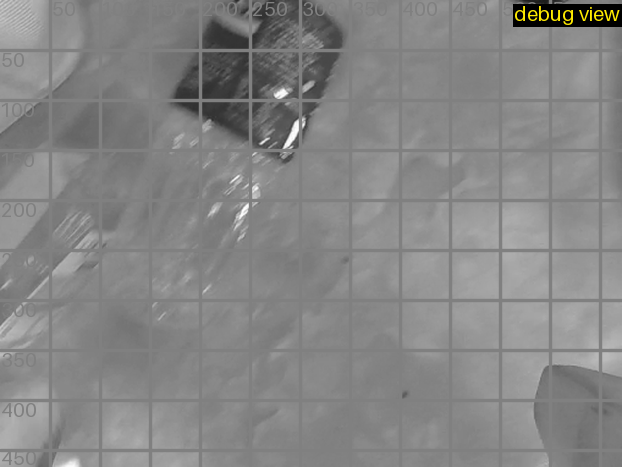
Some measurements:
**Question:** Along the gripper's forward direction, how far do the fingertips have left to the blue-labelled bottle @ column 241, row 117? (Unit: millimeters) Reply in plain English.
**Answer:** 136 mm more.

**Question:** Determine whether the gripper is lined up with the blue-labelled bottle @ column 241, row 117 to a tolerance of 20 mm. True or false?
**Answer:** False

